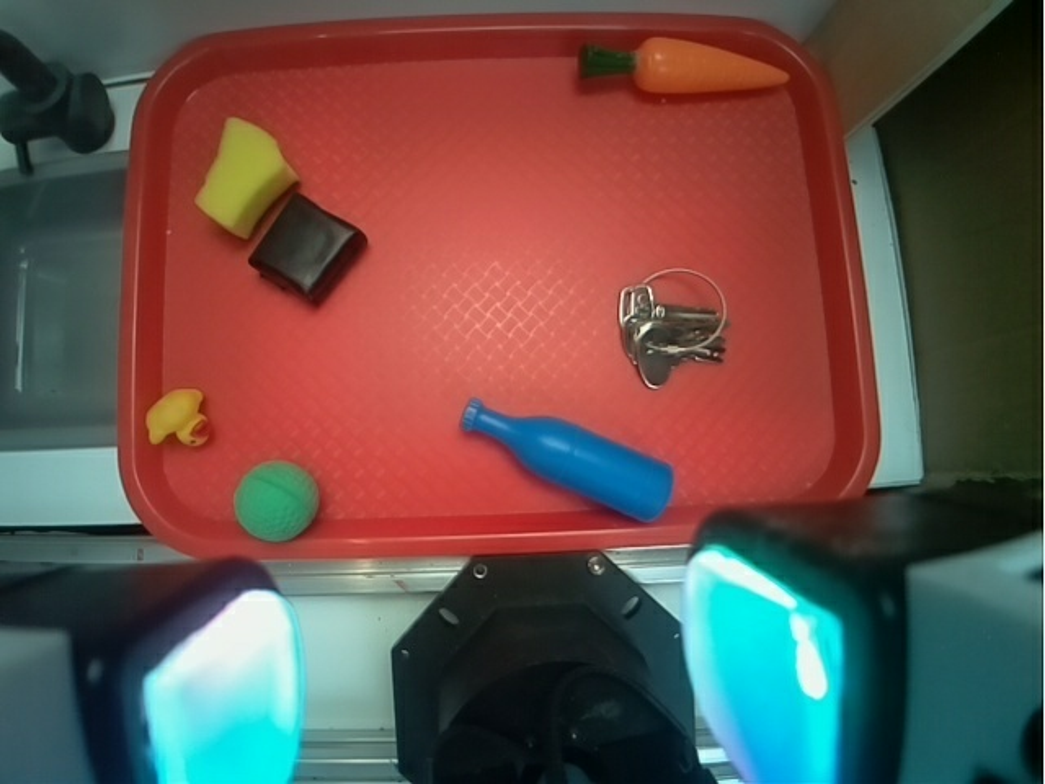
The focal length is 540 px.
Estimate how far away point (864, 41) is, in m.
0.272
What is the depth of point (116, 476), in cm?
29.7
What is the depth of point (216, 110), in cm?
30.7
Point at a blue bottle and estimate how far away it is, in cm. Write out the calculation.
Location: (567, 456)
Edge pixels: (465, 414), (668, 498)
Apparent span = sqrt((668 - 465)^2 + (498 - 414)^2) = 220 px
Actual span: about 11.2 cm
Depth = focal length * actual span / apparent span = 540 * 11.2 / 220 = 27.5 cm
